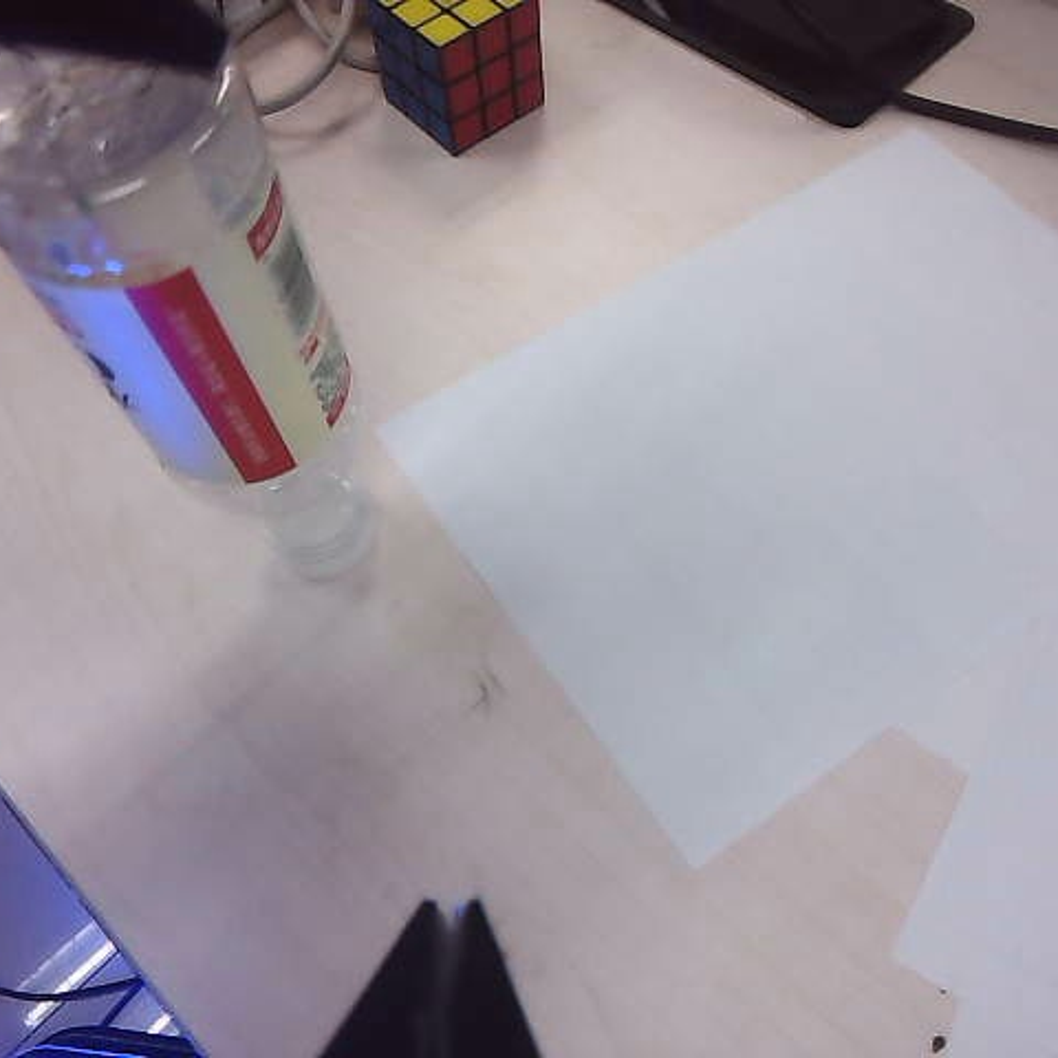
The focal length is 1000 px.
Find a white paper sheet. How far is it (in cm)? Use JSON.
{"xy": [761, 497], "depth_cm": 38.4}
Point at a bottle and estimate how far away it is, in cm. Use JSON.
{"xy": [120, 177], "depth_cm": 20.2}
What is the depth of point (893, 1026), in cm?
29.5
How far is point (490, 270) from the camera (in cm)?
44.8
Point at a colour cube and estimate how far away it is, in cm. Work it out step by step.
Location: (463, 60)
Edges: (382, 77), (541, 77)
Span in the image = 541 - 382 = 159 px
Physical span ≈ 7.7 cm
Depth = focal length * physical span / span in the image = 1000 * 7.7 / 159 = 48.4 cm
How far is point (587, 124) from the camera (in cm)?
49.1
